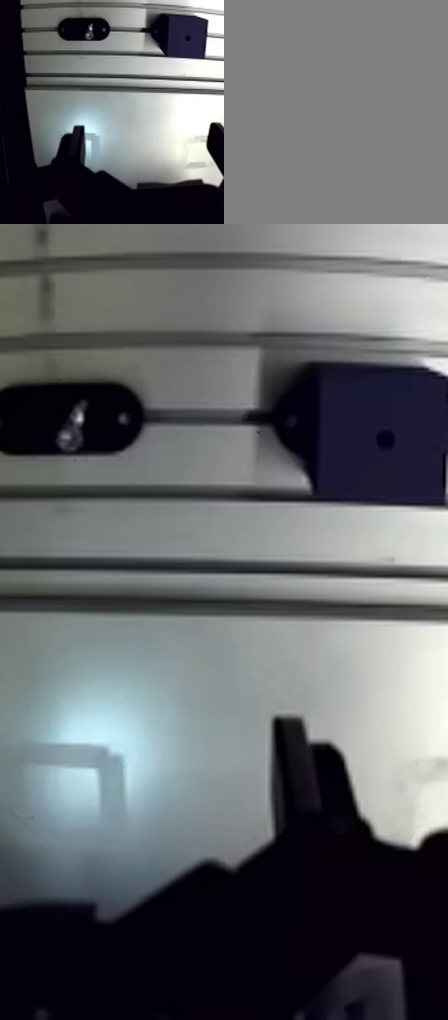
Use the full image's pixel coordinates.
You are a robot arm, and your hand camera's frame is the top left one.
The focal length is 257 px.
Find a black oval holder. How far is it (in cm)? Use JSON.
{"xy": [70, 29], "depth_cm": 48.9}
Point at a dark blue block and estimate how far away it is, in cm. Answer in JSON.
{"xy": [182, 35], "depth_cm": 43.1}
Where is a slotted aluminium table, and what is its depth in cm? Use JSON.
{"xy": [154, 113], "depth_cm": 56.1}
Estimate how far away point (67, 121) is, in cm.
57.7
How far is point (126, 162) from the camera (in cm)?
61.7
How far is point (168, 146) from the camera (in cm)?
59.4
